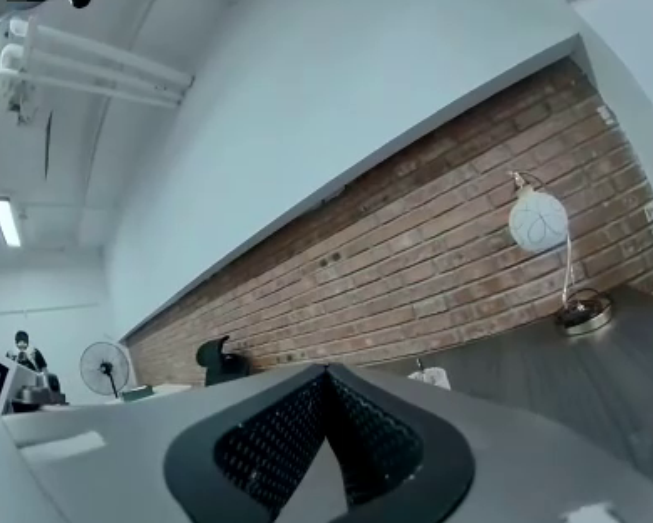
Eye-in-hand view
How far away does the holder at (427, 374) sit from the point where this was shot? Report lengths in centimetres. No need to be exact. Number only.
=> 44
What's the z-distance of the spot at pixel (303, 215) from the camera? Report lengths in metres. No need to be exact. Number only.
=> 1.09
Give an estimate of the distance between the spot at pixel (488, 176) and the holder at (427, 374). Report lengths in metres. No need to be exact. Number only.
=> 0.60
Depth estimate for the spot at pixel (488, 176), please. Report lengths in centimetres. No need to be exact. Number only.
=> 66
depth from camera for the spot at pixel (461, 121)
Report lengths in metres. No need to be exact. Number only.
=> 0.68
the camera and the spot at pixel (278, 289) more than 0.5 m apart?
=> Yep.
